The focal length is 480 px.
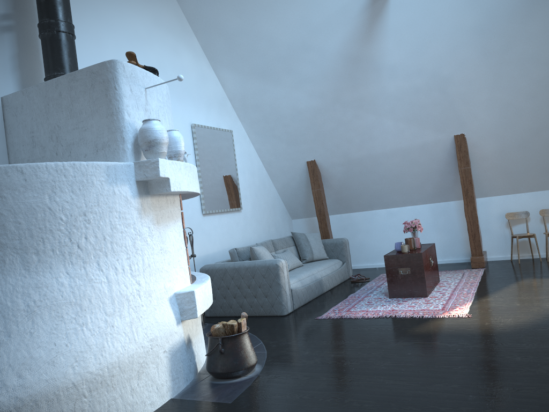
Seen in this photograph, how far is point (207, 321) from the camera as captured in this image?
539 centimetres

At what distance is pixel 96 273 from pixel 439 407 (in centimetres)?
209

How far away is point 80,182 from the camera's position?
2.87 metres

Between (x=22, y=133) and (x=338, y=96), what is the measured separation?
4.20 m

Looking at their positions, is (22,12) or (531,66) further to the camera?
(531,66)

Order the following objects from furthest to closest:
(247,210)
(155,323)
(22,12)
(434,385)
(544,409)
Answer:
(247,210), (22,12), (155,323), (434,385), (544,409)

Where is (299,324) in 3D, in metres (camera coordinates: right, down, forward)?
(0.25, 1.17, 4.72)

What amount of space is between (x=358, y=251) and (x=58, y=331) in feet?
19.9

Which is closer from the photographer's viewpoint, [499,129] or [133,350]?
[133,350]

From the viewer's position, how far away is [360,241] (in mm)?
8029

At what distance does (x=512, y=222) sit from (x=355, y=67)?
10.7 feet

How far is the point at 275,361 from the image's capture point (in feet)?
11.9

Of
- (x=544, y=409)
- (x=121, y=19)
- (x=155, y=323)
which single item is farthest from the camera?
(x=121, y=19)

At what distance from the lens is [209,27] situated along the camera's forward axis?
252 inches

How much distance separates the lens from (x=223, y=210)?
658 centimetres

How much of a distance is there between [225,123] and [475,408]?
17.5 feet

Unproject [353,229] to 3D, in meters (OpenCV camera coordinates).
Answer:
(1.33, 0.40, 8.08)

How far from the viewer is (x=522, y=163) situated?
6557mm

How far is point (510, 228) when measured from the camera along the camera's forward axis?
6983 mm

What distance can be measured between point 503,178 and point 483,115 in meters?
1.13

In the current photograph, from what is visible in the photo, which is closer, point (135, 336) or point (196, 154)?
point (135, 336)

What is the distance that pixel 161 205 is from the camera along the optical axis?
11.3 feet

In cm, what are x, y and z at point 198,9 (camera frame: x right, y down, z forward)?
(-101, -258, 626)
